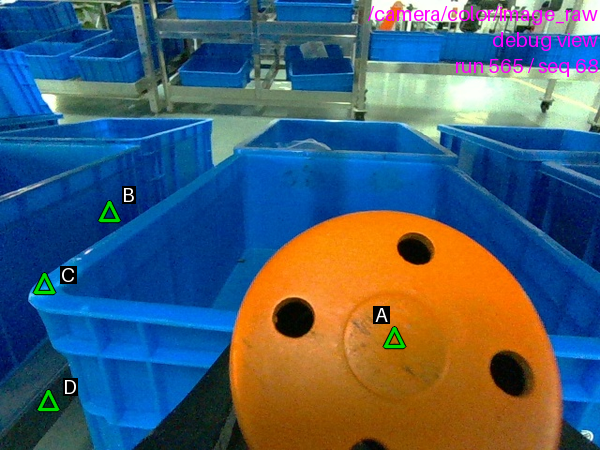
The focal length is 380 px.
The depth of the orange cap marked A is 66 millimeters.
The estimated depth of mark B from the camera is 515 millimeters.
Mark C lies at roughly 197 millimeters from the camera.
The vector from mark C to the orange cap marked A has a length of 201 millimeters.
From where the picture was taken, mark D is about 316 millimeters away.
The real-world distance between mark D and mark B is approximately 268 millimeters.
